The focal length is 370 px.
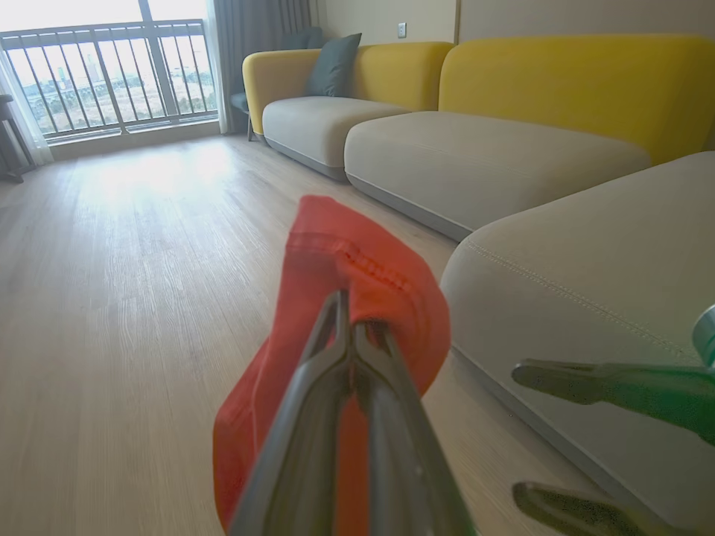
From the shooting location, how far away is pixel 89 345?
3.297ft

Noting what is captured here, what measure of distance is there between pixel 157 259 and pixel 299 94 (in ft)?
6.156

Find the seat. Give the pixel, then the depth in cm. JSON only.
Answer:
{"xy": [632, 246], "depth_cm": 55.3}

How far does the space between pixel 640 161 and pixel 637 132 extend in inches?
5.65

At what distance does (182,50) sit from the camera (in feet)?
10.904

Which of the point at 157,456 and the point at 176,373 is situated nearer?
the point at 157,456

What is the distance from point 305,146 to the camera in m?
2.110

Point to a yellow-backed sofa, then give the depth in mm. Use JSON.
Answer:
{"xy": [558, 83], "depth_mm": 1372}

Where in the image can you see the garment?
(364, 254)

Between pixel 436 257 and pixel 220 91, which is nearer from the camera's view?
pixel 436 257

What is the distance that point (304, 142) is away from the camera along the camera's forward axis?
2.098 meters

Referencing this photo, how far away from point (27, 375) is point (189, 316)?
407 millimetres

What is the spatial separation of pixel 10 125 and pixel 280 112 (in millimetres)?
1930

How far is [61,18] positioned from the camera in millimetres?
2754

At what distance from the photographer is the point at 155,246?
1493 mm

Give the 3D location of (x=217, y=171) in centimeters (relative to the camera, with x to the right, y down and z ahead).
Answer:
(-91.5, -63.2, 235.8)

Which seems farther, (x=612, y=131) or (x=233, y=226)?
(x=233, y=226)

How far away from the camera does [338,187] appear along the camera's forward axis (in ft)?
6.354

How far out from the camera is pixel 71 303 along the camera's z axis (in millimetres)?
1184

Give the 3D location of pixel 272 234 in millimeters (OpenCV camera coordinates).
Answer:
(-360, -140, 1526)
